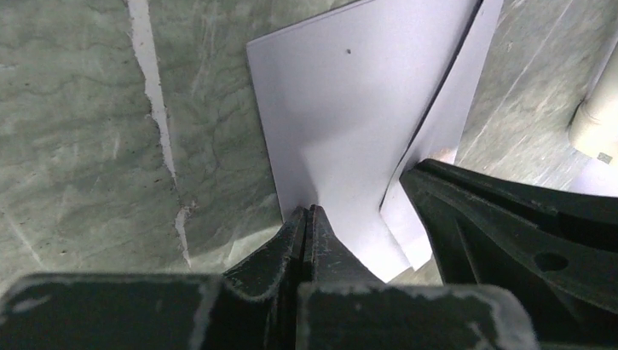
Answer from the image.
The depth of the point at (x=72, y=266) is 10.3 cm.
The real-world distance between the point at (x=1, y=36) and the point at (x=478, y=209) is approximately 14.5 cm.
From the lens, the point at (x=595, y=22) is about 21.5 cm away.
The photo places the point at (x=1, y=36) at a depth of 6.4 cm.
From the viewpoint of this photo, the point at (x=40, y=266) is 9.6 cm away.
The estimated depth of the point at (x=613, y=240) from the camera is 11.4 cm.
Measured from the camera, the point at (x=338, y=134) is 13.3 cm away.
